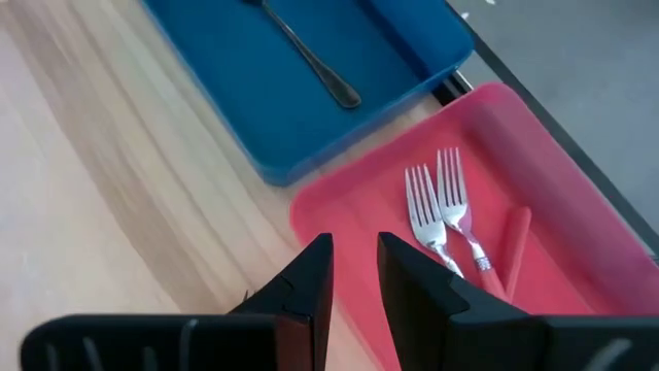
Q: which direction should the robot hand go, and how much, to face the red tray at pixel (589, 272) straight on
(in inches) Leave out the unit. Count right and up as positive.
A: (7.4, -3.7)
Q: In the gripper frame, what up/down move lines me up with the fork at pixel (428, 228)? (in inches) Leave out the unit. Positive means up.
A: -2.6
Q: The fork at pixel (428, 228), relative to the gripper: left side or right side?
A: right
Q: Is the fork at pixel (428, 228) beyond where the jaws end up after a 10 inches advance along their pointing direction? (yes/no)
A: No.
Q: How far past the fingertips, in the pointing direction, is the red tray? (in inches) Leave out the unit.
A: 4.6
